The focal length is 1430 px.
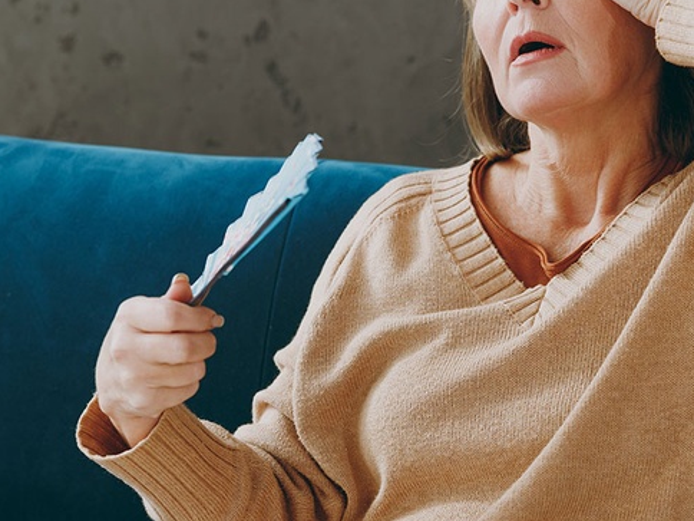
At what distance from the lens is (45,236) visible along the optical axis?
183 centimetres

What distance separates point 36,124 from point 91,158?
76 centimetres

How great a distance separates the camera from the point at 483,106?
5.24 ft

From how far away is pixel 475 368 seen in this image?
1323 mm

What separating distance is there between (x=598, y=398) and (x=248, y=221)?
1.16 feet

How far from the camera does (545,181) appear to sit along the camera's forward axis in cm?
143

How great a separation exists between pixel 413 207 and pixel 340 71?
3.19ft

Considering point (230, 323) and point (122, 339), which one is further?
point (230, 323)

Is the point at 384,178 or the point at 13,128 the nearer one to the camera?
the point at 384,178

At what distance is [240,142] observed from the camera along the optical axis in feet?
8.20

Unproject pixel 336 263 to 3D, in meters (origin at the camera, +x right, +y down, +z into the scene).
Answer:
(-0.01, 0.00, 1.50)

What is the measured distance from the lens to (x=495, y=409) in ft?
4.32

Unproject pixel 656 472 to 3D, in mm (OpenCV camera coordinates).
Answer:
(277, 190, 1275)

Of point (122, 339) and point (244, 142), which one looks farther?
point (244, 142)

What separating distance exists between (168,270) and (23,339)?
0.22 meters

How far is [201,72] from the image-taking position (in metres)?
2.48

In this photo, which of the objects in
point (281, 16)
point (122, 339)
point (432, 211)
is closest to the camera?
point (122, 339)

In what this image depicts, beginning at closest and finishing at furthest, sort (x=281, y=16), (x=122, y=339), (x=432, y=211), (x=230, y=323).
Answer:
(x=122, y=339), (x=432, y=211), (x=230, y=323), (x=281, y=16)

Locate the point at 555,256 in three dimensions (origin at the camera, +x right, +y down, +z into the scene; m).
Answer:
(0.21, 0.00, 1.40)

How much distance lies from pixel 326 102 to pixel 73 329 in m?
0.80

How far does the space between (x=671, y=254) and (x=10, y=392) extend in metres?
0.92

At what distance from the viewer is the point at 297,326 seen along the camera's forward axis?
1.70 metres

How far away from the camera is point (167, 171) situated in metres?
1.82
